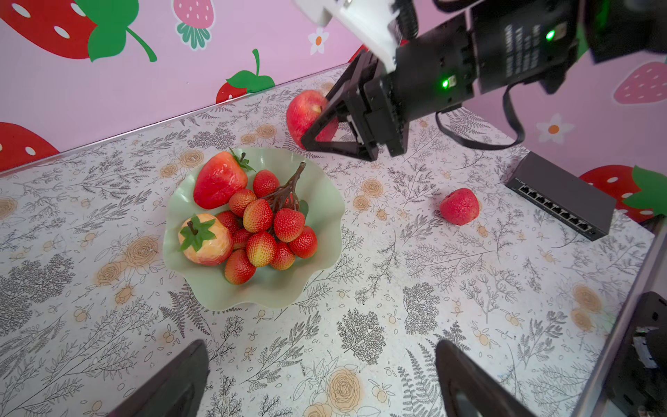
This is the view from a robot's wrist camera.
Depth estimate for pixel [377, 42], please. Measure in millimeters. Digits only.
157

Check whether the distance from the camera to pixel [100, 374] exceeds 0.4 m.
No.

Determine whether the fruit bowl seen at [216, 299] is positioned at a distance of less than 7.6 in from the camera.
No.

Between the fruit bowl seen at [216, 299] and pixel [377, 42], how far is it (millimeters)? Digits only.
269

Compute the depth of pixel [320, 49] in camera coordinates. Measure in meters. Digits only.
0.58

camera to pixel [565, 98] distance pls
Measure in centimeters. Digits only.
48

